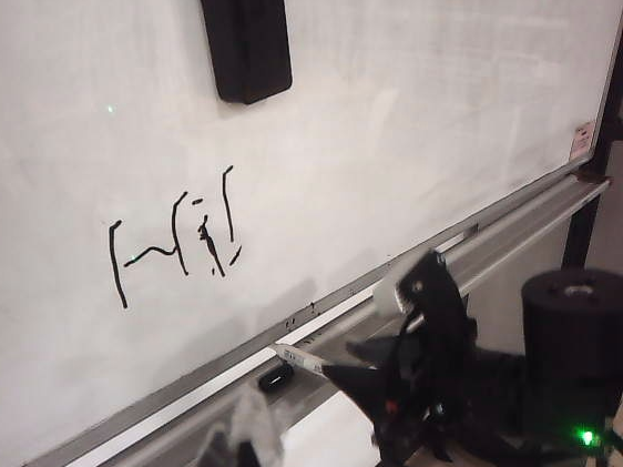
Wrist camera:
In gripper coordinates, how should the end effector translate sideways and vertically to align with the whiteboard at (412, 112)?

15 cm right; 6 cm up

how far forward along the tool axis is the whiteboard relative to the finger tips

38 cm

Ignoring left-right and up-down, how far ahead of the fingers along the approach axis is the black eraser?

19 cm

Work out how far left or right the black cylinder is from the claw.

18 cm right

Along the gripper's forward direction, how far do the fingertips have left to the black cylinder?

8 cm

